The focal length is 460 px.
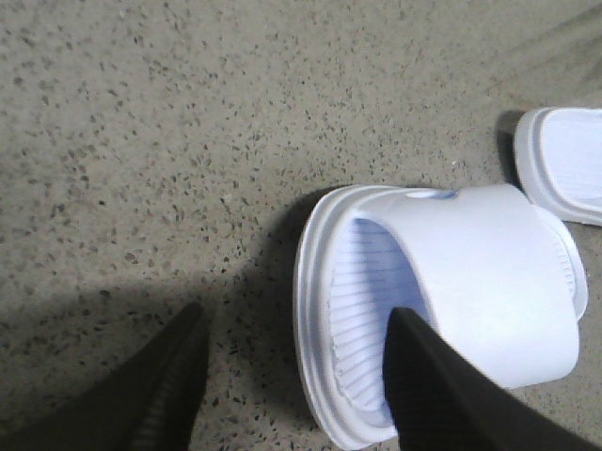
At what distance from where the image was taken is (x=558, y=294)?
0.196 m

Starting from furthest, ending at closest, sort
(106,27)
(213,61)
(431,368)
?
(213,61), (106,27), (431,368)

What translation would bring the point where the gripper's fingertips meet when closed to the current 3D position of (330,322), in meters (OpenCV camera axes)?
(0.010, 0.007, 0.045)

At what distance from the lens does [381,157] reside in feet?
0.797

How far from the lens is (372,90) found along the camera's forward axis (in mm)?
252

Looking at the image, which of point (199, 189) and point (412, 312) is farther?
point (199, 189)

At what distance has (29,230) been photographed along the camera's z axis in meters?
0.132

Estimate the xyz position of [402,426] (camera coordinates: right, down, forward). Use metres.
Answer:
(0.022, 0.047, 0.101)

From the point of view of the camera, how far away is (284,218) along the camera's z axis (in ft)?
0.628

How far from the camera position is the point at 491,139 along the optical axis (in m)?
0.330

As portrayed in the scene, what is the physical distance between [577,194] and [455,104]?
12.0 cm

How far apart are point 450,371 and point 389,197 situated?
0.119m

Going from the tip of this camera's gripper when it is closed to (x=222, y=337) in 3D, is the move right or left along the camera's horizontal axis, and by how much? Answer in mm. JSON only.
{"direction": "left", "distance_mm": 27}

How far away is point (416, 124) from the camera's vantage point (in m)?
0.272

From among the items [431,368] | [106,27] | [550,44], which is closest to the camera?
[431,368]

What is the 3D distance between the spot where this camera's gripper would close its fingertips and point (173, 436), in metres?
0.040

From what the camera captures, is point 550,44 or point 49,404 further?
point 550,44

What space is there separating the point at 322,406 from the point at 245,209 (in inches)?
2.98

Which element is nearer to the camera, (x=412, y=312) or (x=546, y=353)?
(x=412, y=312)

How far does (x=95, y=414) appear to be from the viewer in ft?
0.220

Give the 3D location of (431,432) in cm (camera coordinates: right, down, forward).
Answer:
(2.3, 4.1, 8.5)

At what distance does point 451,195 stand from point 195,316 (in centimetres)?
14.7

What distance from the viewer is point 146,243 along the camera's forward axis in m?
0.152

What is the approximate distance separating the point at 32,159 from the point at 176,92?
0.056m

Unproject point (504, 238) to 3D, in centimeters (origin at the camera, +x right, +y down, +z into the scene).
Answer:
(8.6, 1.3, 19.8)

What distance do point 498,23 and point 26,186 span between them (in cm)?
37.8

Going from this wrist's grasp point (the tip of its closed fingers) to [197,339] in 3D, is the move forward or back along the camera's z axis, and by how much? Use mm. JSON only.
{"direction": "back", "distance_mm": 19}
